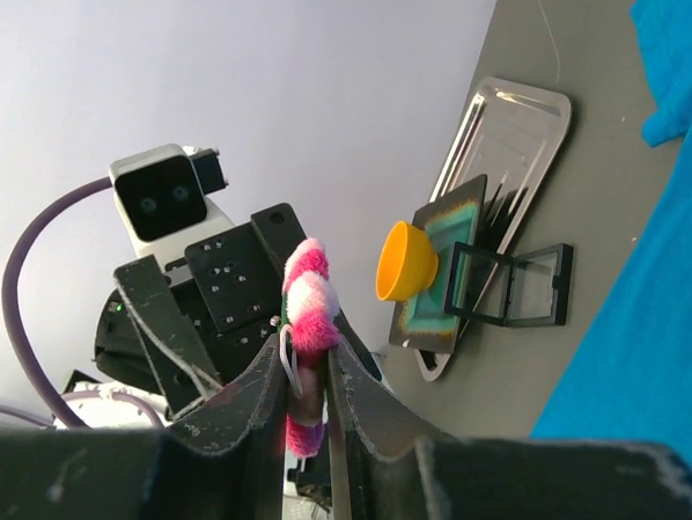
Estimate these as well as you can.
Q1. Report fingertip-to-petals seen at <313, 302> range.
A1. About 2.6 centimetres from the petals seen at <313, 302>.

